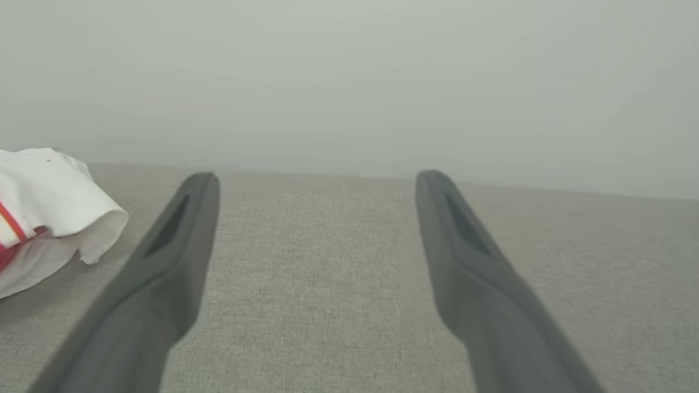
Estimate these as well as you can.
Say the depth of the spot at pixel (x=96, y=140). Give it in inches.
25.7
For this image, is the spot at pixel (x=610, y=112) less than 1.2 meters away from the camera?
yes
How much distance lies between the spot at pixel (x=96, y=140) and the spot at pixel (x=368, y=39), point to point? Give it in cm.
38.4
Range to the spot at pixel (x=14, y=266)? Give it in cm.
30.2
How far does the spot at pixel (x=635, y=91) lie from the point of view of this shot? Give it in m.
0.625
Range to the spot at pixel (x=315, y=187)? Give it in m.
0.478
